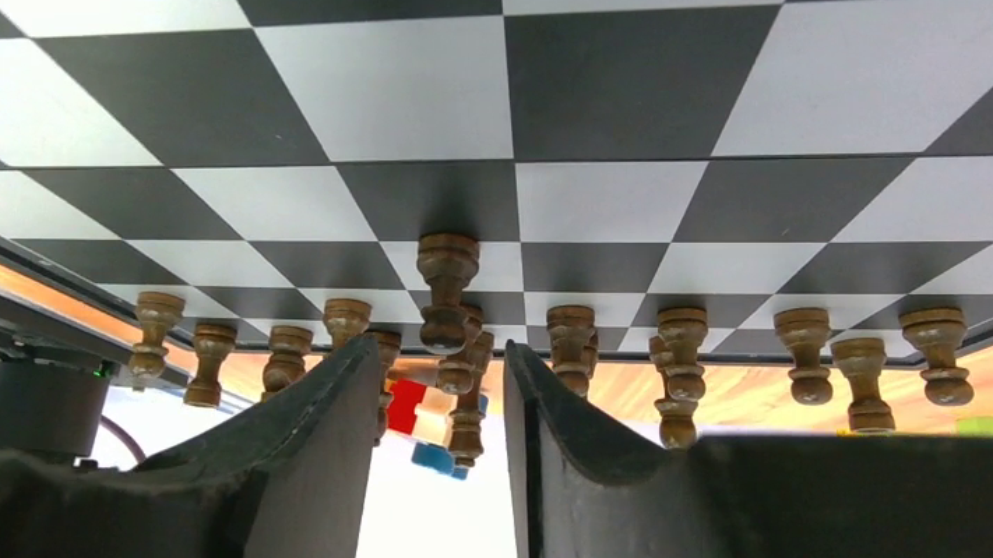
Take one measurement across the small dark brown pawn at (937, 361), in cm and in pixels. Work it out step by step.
Real size ≈ 2.8 cm
Edge pixels: (931, 310), (943, 404)
Apparent size = √((943 − 931)² + (404 − 310)²) = 95 px
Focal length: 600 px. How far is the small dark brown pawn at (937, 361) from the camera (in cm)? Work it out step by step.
Depth = focal length × real size ÷ apparent size = 600 × 2.8 ÷ 95 = 17.7 cm
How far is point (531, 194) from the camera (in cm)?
12.5
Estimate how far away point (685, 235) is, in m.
0.139
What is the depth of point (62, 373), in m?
0.349
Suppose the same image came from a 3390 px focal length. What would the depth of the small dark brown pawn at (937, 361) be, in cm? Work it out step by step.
Depth = focal length × real size ÷ apparent size = 3390 × 2.8 ÷ 95 = 99.9 cm
